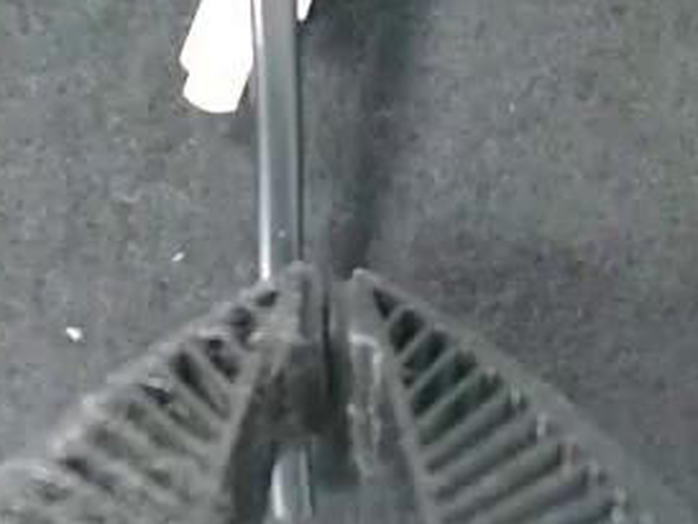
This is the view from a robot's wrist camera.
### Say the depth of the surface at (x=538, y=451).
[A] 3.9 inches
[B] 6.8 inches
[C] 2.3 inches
A

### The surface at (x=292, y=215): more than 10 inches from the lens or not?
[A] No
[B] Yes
A

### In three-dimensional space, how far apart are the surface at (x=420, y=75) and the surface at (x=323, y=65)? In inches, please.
0.5 inches

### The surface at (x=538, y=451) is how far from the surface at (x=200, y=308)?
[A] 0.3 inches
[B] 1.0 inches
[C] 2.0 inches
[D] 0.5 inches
C

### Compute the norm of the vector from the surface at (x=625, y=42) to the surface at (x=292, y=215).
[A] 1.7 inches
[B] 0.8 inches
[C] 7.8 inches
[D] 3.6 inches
A

